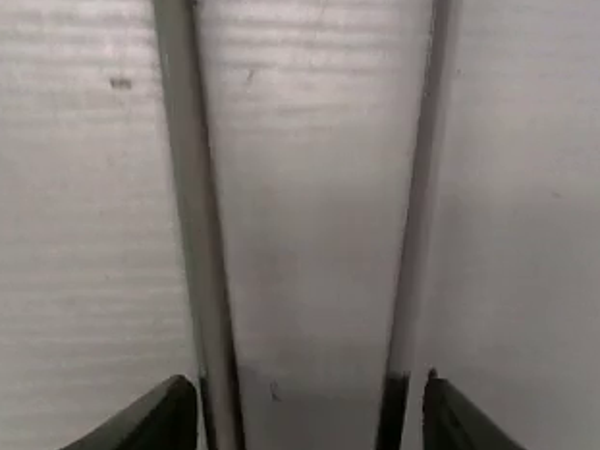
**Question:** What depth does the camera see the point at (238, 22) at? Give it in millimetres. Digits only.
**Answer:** 161

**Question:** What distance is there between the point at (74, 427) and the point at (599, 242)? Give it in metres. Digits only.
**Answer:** 0.125

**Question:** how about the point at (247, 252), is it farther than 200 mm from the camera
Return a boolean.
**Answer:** False

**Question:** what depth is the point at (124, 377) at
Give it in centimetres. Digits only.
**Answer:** 16.8

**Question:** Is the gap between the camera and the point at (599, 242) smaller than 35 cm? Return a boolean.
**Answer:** True

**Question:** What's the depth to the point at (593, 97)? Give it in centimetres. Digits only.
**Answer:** 16.3

